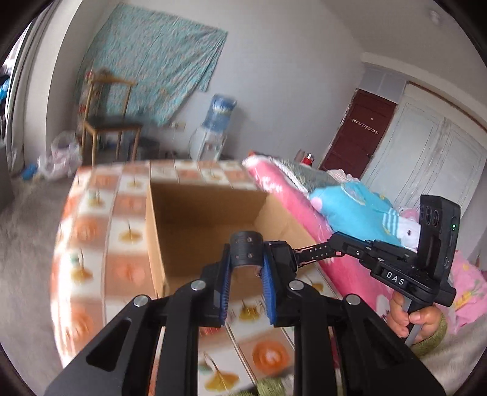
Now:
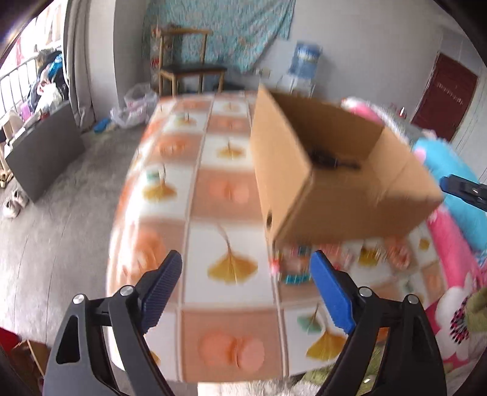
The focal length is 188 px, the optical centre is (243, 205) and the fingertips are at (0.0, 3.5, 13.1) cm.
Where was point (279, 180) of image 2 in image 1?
[158, 272]
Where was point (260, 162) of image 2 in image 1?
[150, 249]
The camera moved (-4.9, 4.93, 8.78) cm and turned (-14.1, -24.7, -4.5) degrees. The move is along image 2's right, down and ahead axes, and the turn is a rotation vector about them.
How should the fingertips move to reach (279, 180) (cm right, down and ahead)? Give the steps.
Match in image 1: (158, 272)
Lens distortion: too large to triangulate
Estimated depth ≈ 18.0 cm
Right of the camera = (x - centre x) × depth / focal length = (279 - 243) × 18.0 / 188 = 3.4 cm
Down from the camera = (y - centre y) × depth / focal length = (180 - 205) × 18.0 / 188 = -2.4 cm
Offset = (right, down, depth) - fingertips = (3.4, -2.4, 18.0) - (0.0, 3.5, 13.1) = (3.4, -5.9, 4.9) cm
Between the fingers? no
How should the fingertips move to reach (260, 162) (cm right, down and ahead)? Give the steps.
Match in image 1: (150, 249)
Lens distortion: too large to triangulate
Estimated depth ≈ 25.3 cm
Right of the camera = (x - centre x) × depth / focal length = (260 - 243) × 25.3 / 188 = 2.3 cm
Down from the camera = (y - centre y) × depth / focal length = (162 - 205) × 25.3 / 188 = -5.8 cm
Offset = (right, down, depth) - fingertips = (2.3, -5.8, 25.3) - (0.0, 3.5, 13.1) = (2.3, -9.3, 12.2) cm
Between the fingers? no
